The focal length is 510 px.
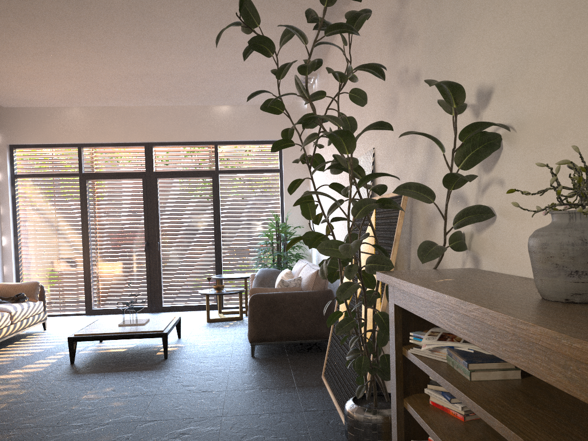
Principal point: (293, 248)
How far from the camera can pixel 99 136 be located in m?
8.49

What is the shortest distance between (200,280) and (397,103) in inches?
240

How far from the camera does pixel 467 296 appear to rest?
145 centimetres

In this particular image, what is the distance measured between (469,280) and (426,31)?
5.60 feet

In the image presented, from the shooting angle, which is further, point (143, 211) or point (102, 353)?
point (143, 211)

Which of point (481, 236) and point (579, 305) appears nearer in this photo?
point (579, 305)

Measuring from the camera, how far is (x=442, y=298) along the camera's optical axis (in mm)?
1530

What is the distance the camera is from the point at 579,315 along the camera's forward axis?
1113mm

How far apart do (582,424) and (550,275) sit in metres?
0.41

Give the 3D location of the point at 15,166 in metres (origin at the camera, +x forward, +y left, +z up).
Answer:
(8.55, 4.68, 1.37)

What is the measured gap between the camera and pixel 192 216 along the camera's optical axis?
8840 millimetres

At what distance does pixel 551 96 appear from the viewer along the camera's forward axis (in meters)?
1.73

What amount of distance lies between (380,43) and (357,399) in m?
2.62

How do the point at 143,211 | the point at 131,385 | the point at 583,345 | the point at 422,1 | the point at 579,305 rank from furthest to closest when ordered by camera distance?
the point at 143,211
the point at 131,385
the point at 422,1
the point at 579,305
the point at 583,345

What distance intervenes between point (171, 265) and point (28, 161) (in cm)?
295

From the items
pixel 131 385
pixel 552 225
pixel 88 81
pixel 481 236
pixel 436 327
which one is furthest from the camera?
pixel 88 81

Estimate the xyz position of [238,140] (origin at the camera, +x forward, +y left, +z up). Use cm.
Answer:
(878, 97, 186)

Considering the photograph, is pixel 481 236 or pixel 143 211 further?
pixel 143 211

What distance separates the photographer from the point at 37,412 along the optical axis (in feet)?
13.0

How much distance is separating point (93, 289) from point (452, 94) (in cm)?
793

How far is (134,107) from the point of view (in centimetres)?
852

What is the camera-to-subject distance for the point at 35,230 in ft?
28.3

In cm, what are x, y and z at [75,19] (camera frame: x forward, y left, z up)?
(482, 207, 217)
